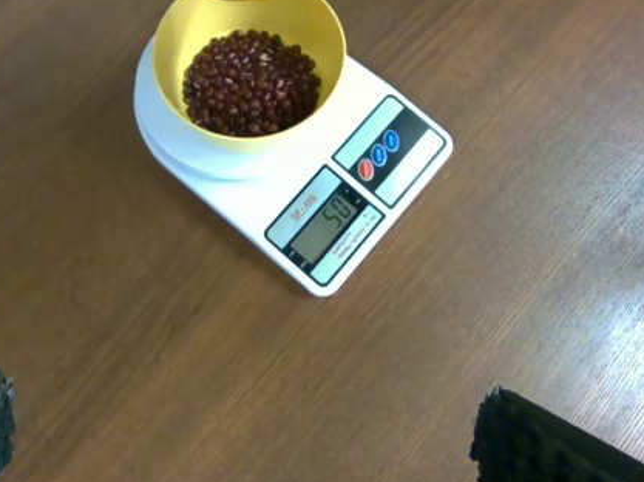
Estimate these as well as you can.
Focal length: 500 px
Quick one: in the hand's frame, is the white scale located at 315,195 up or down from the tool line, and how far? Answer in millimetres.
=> down: 56 millimetres
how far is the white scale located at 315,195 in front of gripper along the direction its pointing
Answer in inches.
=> approx. 10.0 inches
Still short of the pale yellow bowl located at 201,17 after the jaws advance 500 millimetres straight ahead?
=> no
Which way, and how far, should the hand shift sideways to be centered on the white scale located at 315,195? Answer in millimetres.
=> right: 44 millimetres
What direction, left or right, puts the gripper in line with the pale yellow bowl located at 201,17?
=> left
